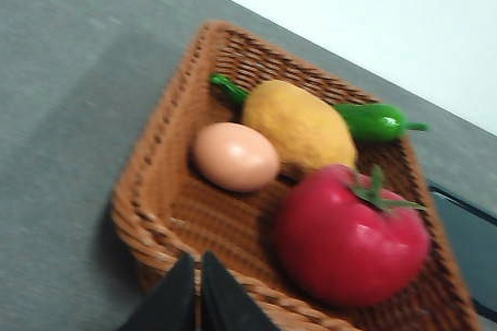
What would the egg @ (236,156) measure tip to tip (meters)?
0.061 m
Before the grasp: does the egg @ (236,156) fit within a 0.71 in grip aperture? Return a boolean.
False
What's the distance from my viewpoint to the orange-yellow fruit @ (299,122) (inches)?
13.6 in
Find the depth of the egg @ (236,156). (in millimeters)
311 mm
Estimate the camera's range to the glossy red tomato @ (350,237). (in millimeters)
252 mm
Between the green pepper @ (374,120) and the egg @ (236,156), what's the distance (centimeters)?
14.7 cm
